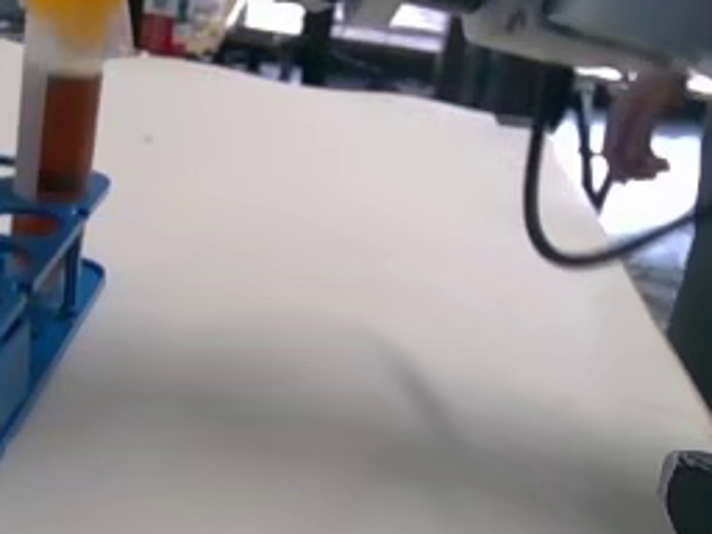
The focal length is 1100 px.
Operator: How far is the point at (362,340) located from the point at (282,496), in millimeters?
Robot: 121 mm
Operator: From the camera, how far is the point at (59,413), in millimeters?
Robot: 337 mm
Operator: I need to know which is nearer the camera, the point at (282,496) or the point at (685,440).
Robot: the point at (282,496)
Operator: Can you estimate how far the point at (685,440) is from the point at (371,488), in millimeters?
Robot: 129 mm
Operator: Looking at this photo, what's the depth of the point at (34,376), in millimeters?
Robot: 346 mm
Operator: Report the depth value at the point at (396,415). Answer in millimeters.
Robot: 377 mm
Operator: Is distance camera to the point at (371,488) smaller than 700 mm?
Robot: yes
